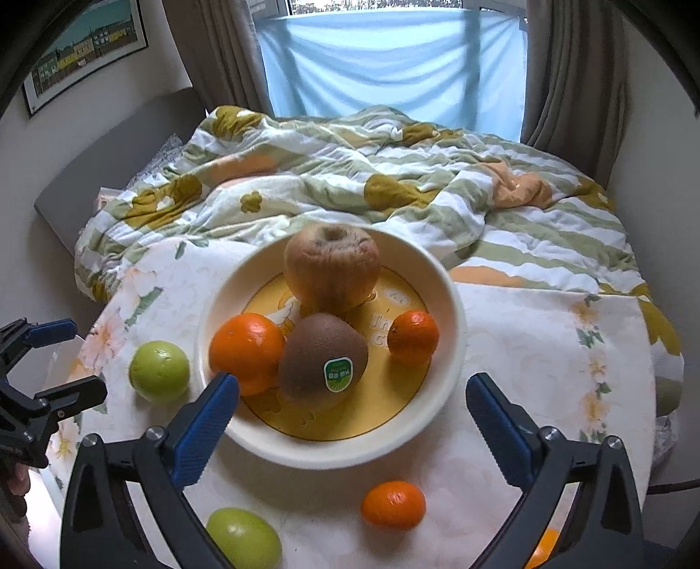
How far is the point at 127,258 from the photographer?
0.658 metres

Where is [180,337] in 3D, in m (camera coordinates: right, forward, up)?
(-0.171, 0.230, -0.051)

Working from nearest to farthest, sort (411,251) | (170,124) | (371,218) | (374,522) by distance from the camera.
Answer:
(374,522) < (411,251) < (371,218) < (170,124)

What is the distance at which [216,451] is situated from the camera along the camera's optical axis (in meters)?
0.159

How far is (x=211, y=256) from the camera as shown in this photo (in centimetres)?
30.1

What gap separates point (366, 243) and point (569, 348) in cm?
19.7

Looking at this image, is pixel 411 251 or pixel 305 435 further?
pixel 411 251

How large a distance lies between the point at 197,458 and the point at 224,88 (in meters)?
1.588

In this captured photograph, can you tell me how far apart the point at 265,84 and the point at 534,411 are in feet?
5.212

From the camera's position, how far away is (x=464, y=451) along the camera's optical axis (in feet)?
0.470

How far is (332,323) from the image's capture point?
0.533ft

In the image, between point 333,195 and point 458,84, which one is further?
point 458,84

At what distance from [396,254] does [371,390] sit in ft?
0.377

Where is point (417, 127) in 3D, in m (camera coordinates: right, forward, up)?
(0.252, 0.875, 0.592)

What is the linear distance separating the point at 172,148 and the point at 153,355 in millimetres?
1385

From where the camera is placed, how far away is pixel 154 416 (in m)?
0.177

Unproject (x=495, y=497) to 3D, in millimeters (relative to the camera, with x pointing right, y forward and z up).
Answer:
(97, 117, -139)

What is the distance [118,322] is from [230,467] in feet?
0.837

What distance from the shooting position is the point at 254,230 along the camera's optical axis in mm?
623

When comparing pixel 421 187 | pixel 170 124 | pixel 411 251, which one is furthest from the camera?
pixel 170 124

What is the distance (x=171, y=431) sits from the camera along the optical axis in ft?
0.198

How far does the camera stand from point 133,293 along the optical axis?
28.4 cm

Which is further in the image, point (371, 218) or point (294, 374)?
point (371, 218)
